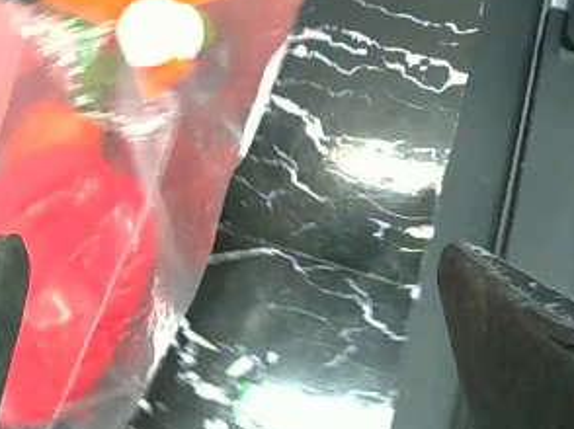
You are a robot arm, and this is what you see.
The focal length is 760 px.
Guess how far the spot at [549, 18] is from the lens. Tell me briefly.
Answer:
It's roughly 19.1 inches from the lens.
Guess how far the spot at [465, 363] is from the lens. Tell me briefly.
Answer:
It's roughly 5.3 inches from the lens.
Guess how far the spot at [340, 8] is from the lens. Tell me briefly.
Answer:
It's roughly 19.1 inches from the lens.
Guess how far the spot at [405, 314] is from the lens. Tell me briefly.
Answer:
It's roughly 16.2 inches from the lens.
Guess how far the spot at [352, 299] is from the lens. Tell me briefly.
Answer:
It's roughly 16.2 inches from the lens.
Guess how far the spot at [410, 256] is from the lens. Tell me briefly.
Answer:
It's roughly 16.7 inches from the lens.
